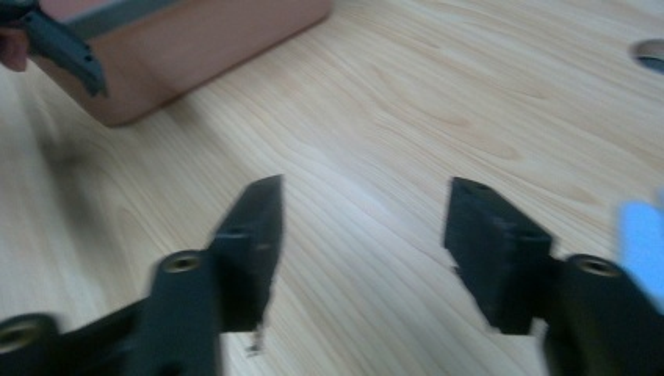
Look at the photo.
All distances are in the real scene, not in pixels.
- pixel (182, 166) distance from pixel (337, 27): 0.201 metres
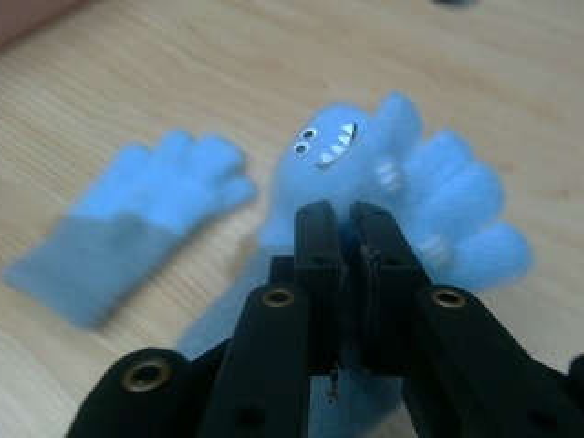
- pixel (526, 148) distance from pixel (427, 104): 0.068 metres
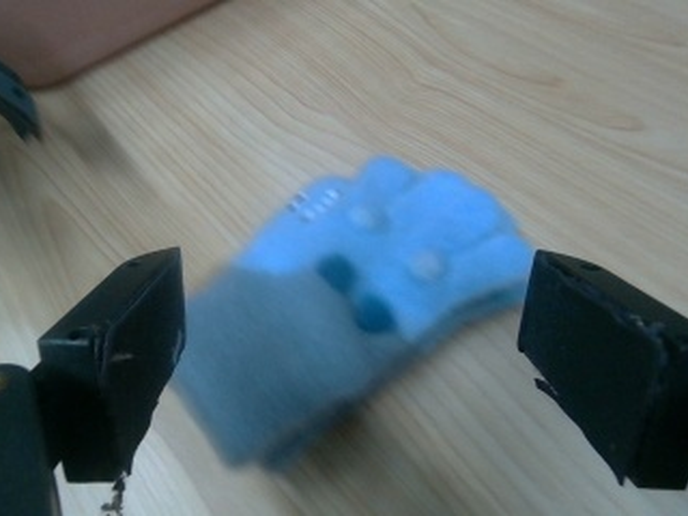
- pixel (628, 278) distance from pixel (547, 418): 0.064 metres
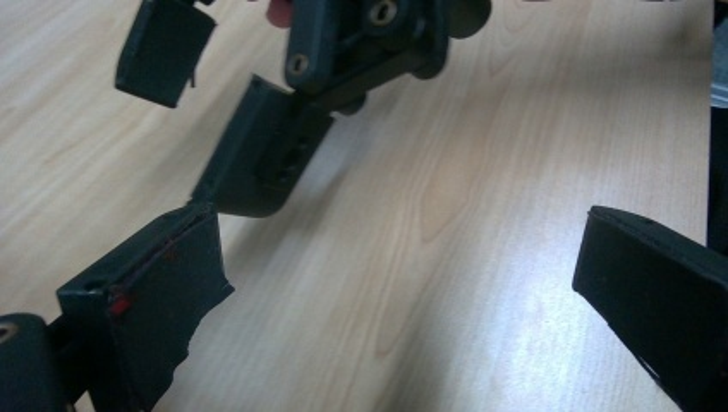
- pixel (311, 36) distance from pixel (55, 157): 0.224 metres
